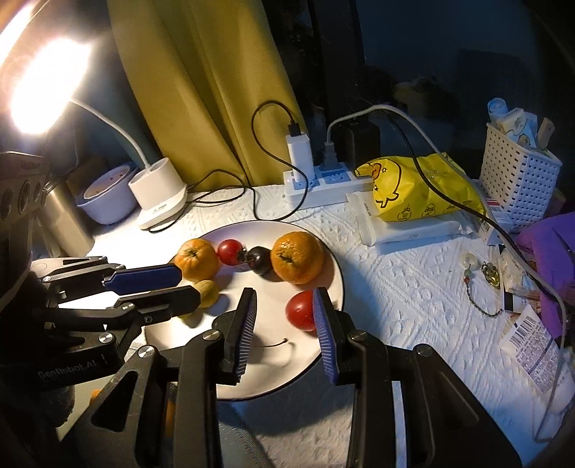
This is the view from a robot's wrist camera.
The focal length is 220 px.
> How far off is the point at column 222, row 360 from whoever took this picture? A rough figure will do.
about 7 cm
> Can you tell how far the point at column 217, row 140 is from the camera? A rough figure will do.
about 31 cm
> dist the point at column 217, row 140 to the point at column 208, row 210? A rough figure will do.
about 11 cm
